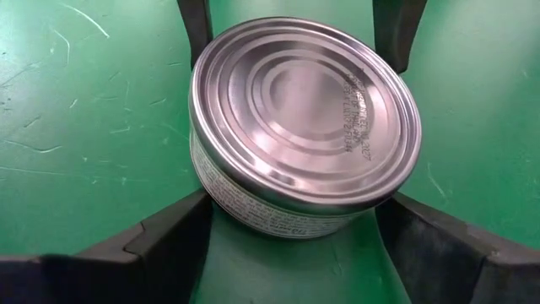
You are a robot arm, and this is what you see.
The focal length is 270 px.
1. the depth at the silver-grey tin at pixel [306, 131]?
9.0 cm
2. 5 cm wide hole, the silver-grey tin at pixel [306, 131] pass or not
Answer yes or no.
no
